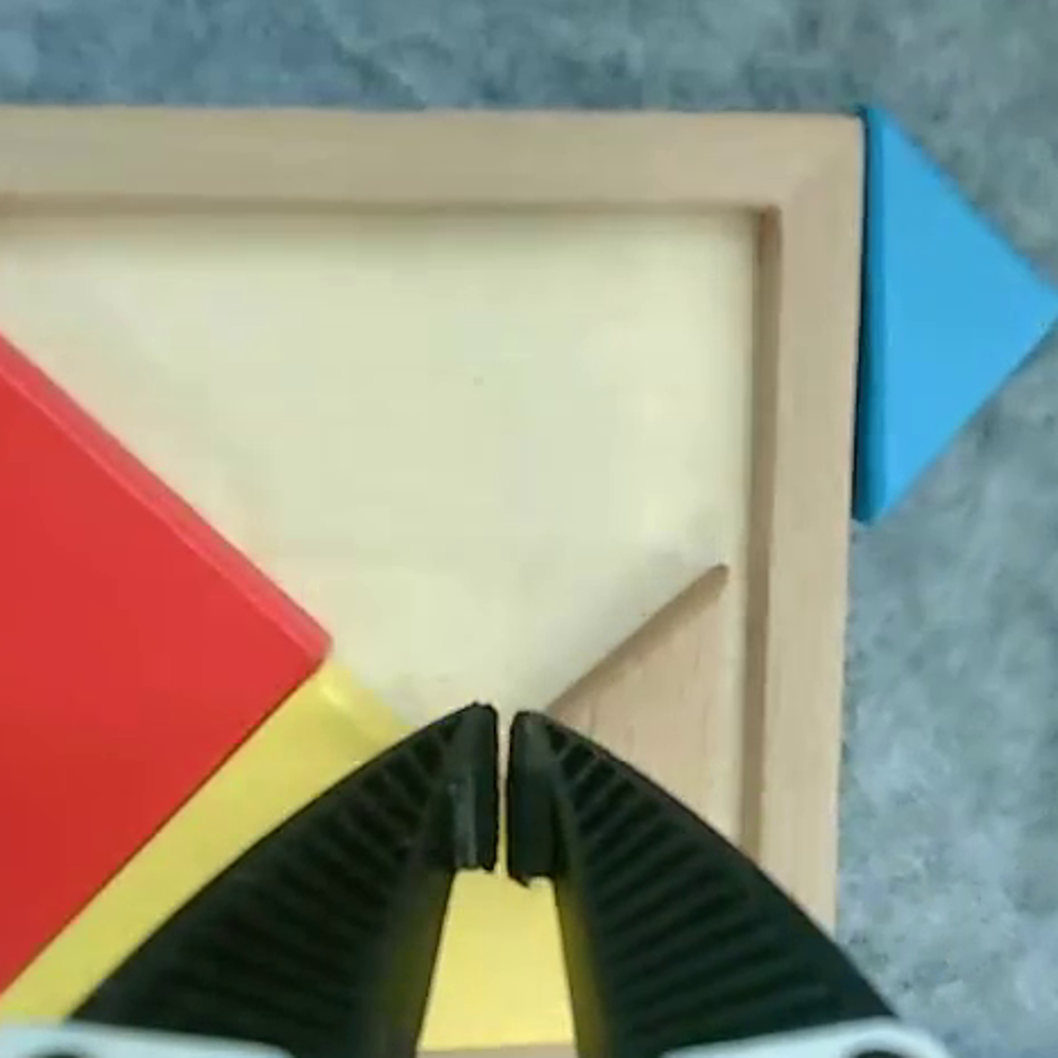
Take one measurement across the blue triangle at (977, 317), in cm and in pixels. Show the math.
True span: about 2.4 cm
Opposite edges: (865, 315), (1057, 319)
Span in pixels = sqrt((1057 - 865)^2 + (319 - 315)^2) = 192 px
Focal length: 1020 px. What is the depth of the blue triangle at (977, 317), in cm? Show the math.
Distance = focal length * true span / span in pixels = 1020 * 2.4 / 192 = 12.8 cm
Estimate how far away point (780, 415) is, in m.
0.13
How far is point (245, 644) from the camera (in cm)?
12.3
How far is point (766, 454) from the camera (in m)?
0.13
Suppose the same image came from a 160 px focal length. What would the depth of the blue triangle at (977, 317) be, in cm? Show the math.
Distance = focal length * true span / span in pixels = 160 * 2.4 / 192 = 2.0 cm
